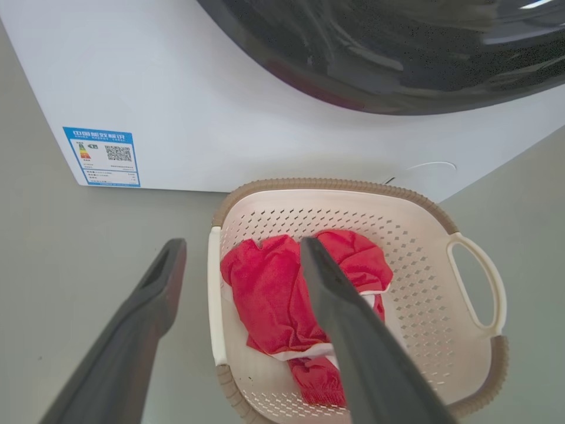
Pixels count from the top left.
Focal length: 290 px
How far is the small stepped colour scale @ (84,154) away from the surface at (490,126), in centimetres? Taking depth into account, the small stepped colour scale @ (84,154) and the surface at (490,126) are 52.1cm apart.
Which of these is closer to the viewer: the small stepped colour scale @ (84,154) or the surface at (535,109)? Of the surface at (535,109) and the small stepped colour scale @ (84,154), the one nearer the lens is the small stepped colour scale @ (84,154).
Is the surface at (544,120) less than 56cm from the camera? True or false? True.
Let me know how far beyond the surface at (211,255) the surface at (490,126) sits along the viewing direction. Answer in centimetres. The difference in camera distance, the surface at (490,126) minus the surface at (211,255), is 12.4cm.
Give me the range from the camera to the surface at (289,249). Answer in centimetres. The distance between the camera and the surface at (289,249) comes out to 41.7cm.
